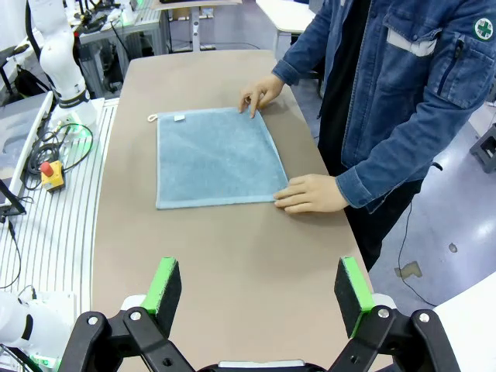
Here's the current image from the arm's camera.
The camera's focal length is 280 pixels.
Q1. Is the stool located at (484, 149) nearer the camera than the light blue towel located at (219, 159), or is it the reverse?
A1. The light blue towel

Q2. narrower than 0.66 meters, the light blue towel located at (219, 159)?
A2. Yes

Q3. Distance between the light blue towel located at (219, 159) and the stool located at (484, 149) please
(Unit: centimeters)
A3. 286.4 centimeters

